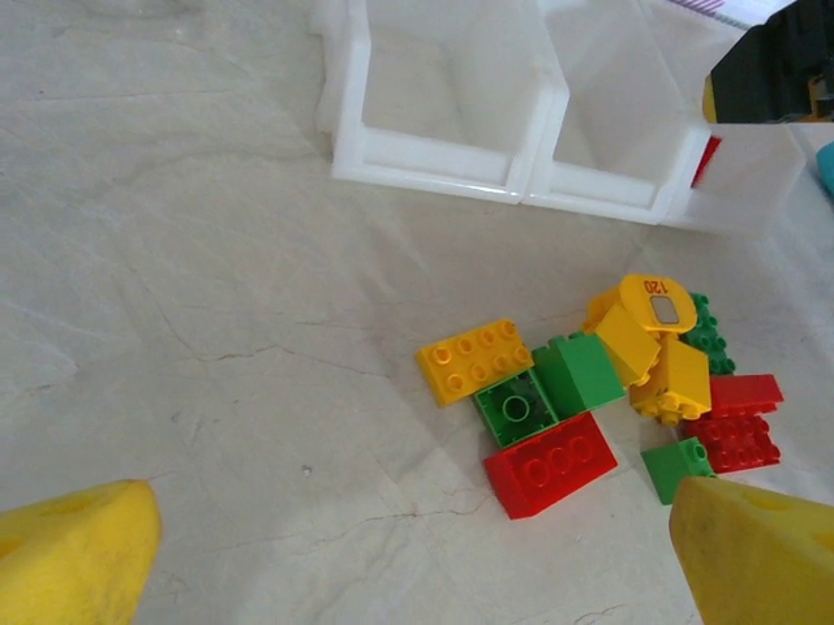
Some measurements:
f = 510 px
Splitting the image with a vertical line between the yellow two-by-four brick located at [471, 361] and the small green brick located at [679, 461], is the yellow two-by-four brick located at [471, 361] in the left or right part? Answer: left
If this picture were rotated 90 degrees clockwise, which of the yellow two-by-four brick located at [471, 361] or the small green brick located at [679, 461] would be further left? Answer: the small green brick
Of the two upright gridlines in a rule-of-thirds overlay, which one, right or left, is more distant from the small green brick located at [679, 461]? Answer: left
